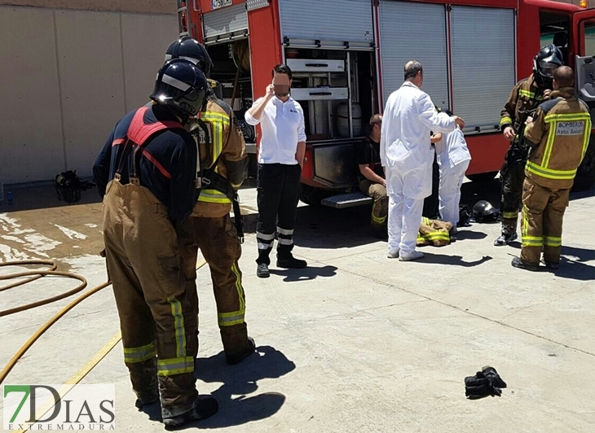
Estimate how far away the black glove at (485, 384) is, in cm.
337.1
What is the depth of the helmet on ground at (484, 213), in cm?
810.2
